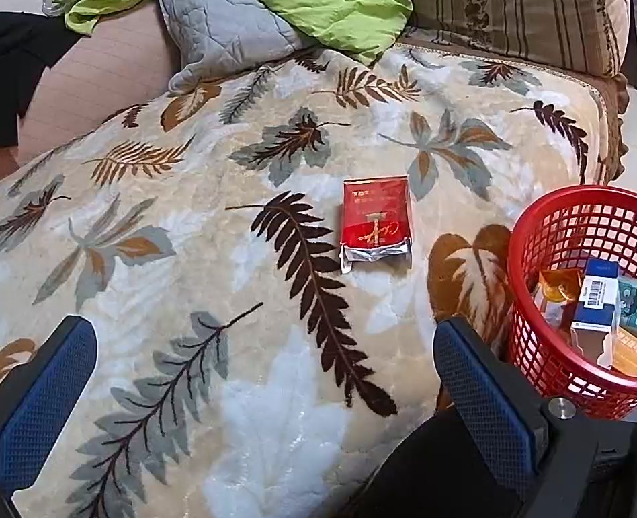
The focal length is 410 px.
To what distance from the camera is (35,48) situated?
1.928 feet

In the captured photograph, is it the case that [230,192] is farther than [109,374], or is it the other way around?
[230,192]

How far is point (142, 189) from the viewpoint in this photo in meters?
0.437

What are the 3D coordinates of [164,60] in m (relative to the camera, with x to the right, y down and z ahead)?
(-0.312, -0.403, 0.734)

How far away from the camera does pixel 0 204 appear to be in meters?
0.492

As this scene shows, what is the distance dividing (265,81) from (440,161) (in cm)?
38.4

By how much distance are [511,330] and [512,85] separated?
0.379 m

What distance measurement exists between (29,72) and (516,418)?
85.8 cm

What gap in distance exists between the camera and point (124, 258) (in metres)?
0.361

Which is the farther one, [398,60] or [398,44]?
[398,44]

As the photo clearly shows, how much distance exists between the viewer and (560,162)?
39.5cm

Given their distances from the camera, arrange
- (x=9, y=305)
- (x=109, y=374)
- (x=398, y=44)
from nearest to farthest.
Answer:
(x=109, y=374) < (x=9, y=305) < (x=398, y=44)

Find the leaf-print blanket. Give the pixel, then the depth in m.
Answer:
(134, 292), 0.324 m

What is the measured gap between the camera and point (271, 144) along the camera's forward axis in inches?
19.14

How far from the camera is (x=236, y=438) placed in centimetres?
23.0

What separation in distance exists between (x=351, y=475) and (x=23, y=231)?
0.461 meters

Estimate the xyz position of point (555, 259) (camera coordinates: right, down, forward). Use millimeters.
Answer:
(232, 8, 357)

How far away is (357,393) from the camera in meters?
0.253
